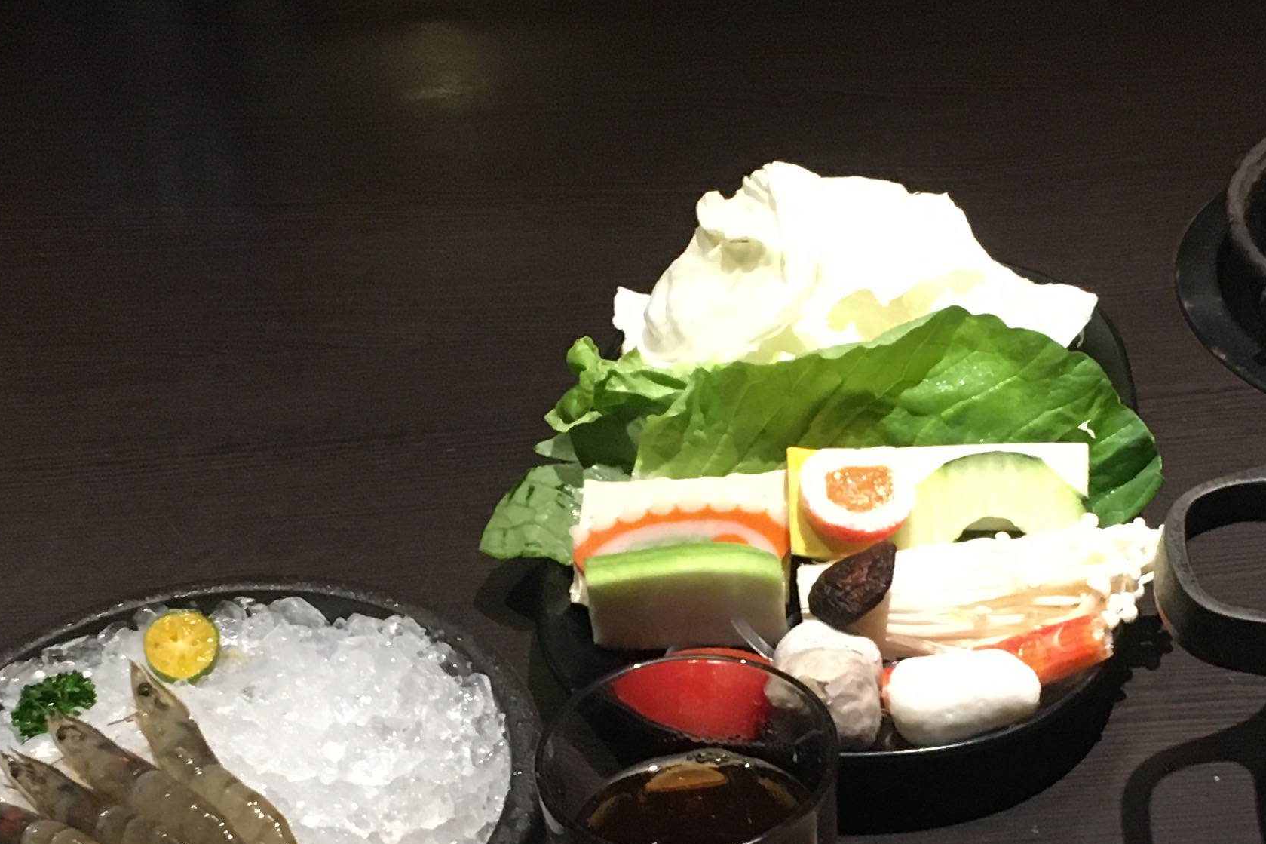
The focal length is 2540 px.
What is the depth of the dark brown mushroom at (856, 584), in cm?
78.7
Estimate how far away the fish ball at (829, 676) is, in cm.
77.9
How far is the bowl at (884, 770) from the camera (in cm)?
83.7
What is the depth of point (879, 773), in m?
0.793
